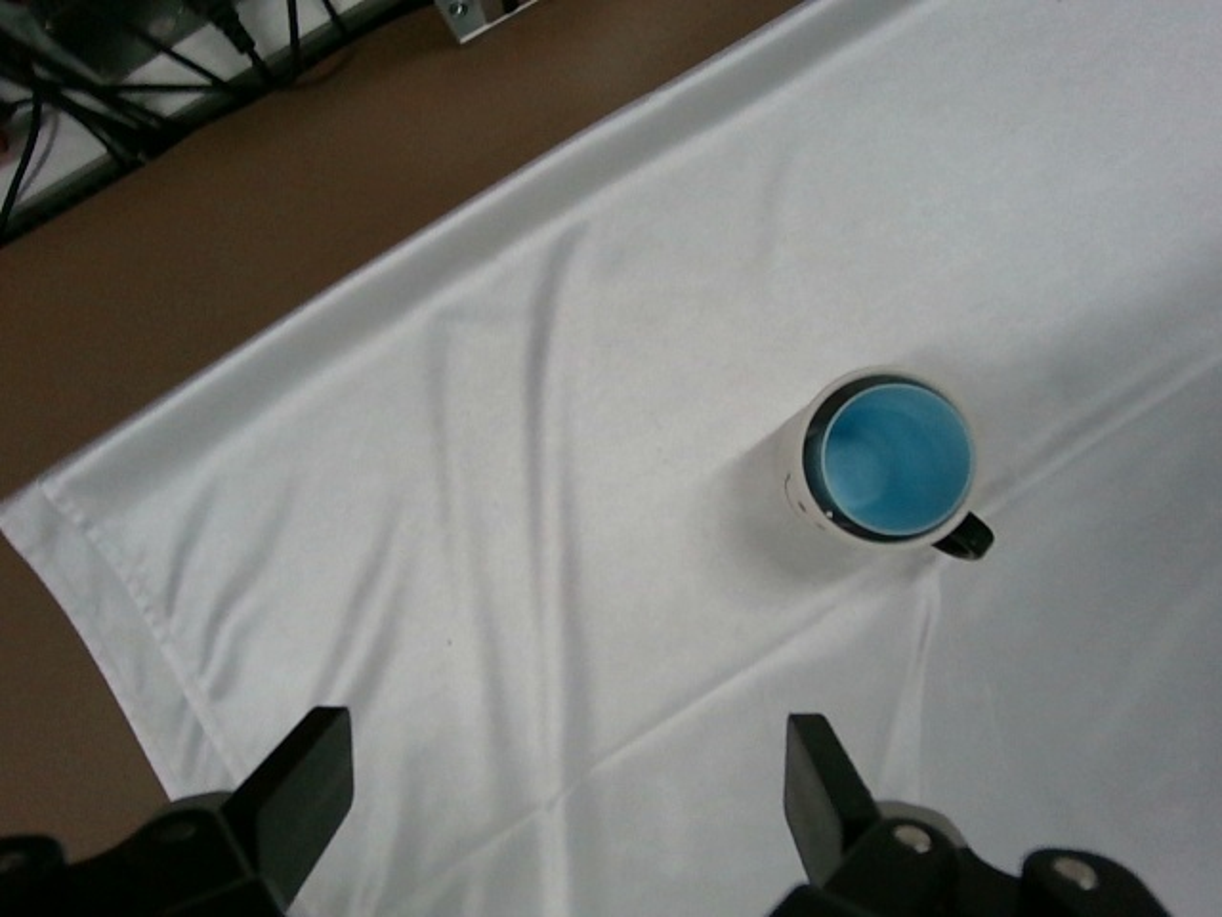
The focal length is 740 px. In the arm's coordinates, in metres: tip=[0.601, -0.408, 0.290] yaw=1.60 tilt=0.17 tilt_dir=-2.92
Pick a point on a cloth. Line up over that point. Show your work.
Cloth: at (468, 507)
Where the gripper would land: (618, 606)
Error right in the picture ≈ -0.092 m
Error up in the picture ≈ 0.063 m
Picture right, in the arm's axes = (cos(yaw), sin(yaw)) = (cos(1.60), sin(1.60)) = (-0.029, 1.000)
Picture up, in the arm's axes = (-sin(yaw), cos(yaw)) = (-1.000, -0.029)
Move = error right × picture right + error up × picture up = -0.092 × (-0.029, 1.000) + 0.063 × (-1.000, -0.029) = (-0.060, -0.094) m
Goal = tip + move = (0.601, -0.408) + (-0.060, -0.094) = (0.541, -0.502) m
Distance to move = √((-0.060)² + (-0.094)²) = 0.112 m
Lined up before the move (within 0.02 m)? 0.112 ≥ 0.02, so no
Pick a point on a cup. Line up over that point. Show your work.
Cup: at (881, 453)
Where the gripper would land: (618, 606)
Error right in the picture ≈ 0.150 m
Error up in the picture ≈ 0.087 m
Picture right, in the arm's axes = (cos(yaw), sin(yaw)) = (cos(1.60), sin(1.60)) = (-0.029, 1.000)
Picture up, in the arm's axes = (-sin(yaw), cos(yaw)) = (-1.000, -0.029)
Move = error right × picture right + error up × picture up = 0.150 × (-0.029, 1.000) + 0.087 × (-1.000, -0.029) = (-0.091, 0.147) m
Goal = tip + move = (0.601, -0.408) + (-0.091, 0.147) = (0.510, -0.261) m
Distance to move = √((-0.091)² + 0.147²) = 0.173 m
Lined up before the move (within 0.02 m)? 0.173 ≥ 0.02, so no
